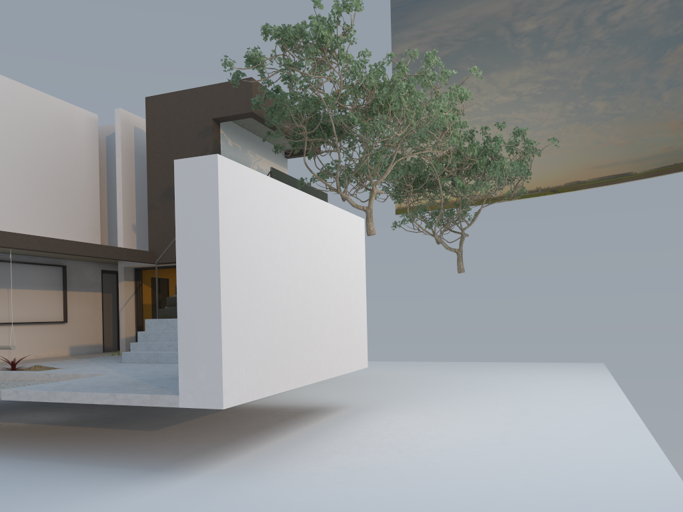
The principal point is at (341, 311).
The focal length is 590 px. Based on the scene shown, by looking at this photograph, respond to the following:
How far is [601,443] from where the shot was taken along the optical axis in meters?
6.52

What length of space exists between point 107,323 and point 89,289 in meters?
1.04

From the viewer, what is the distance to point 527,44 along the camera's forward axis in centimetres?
2101

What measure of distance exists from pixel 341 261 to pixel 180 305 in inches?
128

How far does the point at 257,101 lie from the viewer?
11.5 metres

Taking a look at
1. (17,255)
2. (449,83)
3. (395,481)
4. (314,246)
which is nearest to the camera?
(395,481)

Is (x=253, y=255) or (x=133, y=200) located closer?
(x=253, y=255)

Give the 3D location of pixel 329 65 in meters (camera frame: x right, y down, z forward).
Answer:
(-0.20, -3.97, 9.47)

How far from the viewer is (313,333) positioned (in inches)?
291

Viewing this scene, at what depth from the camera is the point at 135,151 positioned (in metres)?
14.4

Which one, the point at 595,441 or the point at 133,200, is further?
the point at 133,200

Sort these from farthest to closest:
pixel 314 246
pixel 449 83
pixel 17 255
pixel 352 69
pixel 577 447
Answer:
1. pixel 449 83
2. pixel 17 255
3. pixel 352 69
4. pixel 314 246
5. pixel 577 447

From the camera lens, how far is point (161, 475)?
5.58m

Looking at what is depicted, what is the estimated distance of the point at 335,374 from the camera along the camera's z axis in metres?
8.06

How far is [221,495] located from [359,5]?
7.72m

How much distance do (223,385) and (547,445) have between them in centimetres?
361

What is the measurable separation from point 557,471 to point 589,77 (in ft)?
59.2

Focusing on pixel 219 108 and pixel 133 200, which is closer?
pixel 219 108

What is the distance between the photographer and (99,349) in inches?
561

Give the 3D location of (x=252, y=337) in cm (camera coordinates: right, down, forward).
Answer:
(-90, 26, 595)

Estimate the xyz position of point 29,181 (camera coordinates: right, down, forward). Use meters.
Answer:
(-6.61, -2.77, 12.49)

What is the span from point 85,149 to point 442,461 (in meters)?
12.0

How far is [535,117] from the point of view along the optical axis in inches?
821
